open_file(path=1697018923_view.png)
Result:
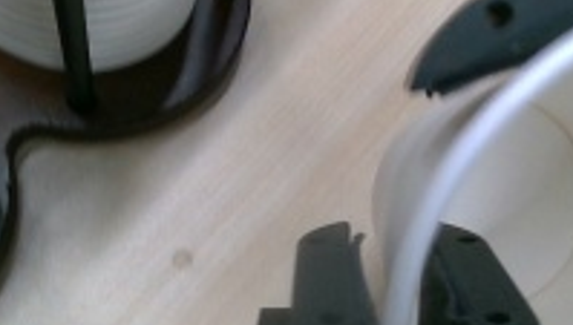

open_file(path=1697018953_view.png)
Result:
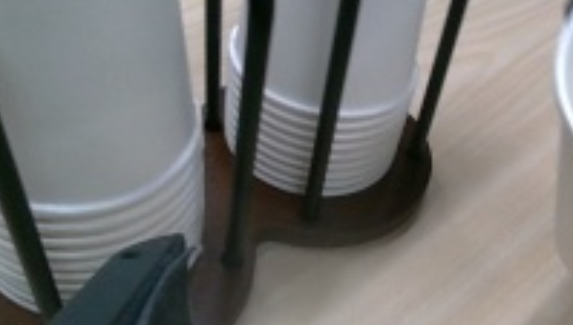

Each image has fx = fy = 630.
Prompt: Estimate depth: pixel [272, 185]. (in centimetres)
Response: 25.5 cm

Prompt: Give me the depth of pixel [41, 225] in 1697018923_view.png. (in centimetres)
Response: 18.4 cm

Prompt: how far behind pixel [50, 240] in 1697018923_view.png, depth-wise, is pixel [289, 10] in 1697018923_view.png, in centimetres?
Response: 4.9 cm

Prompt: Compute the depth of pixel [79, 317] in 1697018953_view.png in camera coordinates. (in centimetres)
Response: 7.4 cm

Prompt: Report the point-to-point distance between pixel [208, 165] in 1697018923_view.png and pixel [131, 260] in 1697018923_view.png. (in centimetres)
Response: 3.9 cm

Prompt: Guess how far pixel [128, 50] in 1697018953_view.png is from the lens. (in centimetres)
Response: 15.4 cm

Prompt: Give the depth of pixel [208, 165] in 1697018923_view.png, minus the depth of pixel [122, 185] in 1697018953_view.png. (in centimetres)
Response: 3.1 cm

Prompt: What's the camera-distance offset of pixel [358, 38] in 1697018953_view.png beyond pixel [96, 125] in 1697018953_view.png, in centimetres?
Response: 5.2 cm

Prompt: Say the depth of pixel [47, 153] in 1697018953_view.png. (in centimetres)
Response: 15.9 cm

